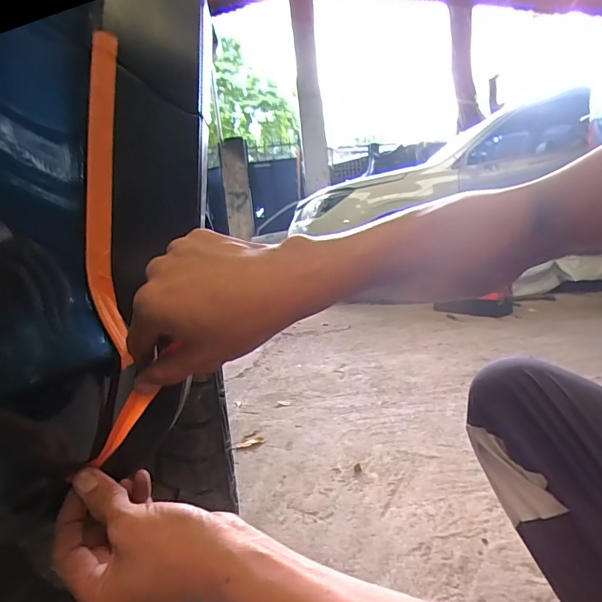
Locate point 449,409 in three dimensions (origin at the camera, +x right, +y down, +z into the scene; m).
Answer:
(0.481, 0.351, 1.424)

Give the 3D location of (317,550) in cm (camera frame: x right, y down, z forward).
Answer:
(3.1, 46.7, 82.3)

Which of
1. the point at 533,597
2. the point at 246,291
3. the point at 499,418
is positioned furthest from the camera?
the point at 533,597

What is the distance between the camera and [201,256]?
0.29 m

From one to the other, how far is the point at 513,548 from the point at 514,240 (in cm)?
67.8

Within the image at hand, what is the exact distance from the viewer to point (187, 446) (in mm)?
519

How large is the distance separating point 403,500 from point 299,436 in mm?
424

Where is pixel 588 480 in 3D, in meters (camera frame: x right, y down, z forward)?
(0.246, 0.154, 0.377)

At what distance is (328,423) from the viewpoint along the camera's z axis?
140.4 centimetres

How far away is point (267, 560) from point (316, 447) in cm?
100.7

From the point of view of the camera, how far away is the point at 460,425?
1.28 metres

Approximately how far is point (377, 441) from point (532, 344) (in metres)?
1.24

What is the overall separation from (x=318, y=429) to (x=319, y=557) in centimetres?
55.8

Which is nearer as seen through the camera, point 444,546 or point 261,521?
point 444,546

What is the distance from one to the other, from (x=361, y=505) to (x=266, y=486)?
9.47 inches

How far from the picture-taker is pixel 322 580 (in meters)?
0.26

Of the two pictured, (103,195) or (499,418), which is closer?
(103,195)

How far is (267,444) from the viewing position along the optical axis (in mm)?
1277

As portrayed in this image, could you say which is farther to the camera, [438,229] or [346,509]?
[346,509]

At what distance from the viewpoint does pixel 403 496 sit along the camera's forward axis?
0.97 metres

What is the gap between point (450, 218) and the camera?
1.113 ft

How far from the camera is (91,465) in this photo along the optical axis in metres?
0.32

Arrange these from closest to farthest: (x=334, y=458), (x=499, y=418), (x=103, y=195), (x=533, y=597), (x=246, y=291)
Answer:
1. (x=246, y=291)
2. (x=103, y=195)
3. (x=499, y=418)
4. (x=533, y=597)
5. (x=334, y=458)
